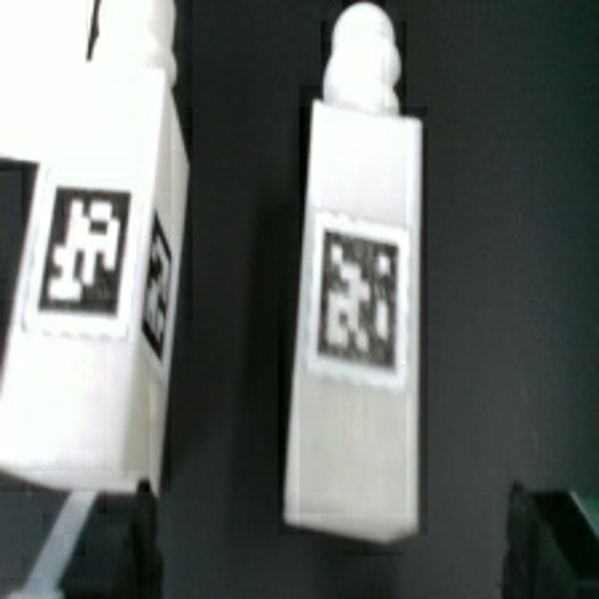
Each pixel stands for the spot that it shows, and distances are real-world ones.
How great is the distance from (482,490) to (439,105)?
76 mm

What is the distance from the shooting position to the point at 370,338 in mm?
103

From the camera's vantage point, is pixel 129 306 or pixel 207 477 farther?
pixel 207 477

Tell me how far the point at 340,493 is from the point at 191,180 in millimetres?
80

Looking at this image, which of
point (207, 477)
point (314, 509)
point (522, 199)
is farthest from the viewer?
point (522, 199)

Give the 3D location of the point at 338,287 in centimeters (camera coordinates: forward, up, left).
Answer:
(10.5, 0.1, -0.9)

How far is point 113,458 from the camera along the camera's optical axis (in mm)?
95

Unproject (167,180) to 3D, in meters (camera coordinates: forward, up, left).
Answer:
(0.118, 0.018, 0.038)

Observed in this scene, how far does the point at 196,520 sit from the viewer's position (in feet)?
0.396

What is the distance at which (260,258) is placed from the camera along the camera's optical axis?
13.7cm

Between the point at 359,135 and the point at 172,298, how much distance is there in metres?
0.063

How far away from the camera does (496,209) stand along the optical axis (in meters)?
0.146

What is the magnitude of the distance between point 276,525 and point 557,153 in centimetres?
12.2

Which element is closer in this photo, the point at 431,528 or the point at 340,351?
the point at 340,351

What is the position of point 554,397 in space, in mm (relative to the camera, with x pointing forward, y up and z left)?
(134, -18, -79)

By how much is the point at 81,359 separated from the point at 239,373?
4.5 centimetres

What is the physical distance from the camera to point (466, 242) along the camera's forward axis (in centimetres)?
14.3

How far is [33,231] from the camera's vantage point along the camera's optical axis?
0.104m

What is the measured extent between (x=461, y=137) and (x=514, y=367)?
0.049 meters

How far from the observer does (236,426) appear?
0.127 meters

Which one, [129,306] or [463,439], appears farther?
[463,439]

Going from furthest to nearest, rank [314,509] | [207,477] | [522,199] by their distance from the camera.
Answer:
[522,199], [207,477], [314,509]

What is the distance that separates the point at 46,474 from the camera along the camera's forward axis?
95 millimetres
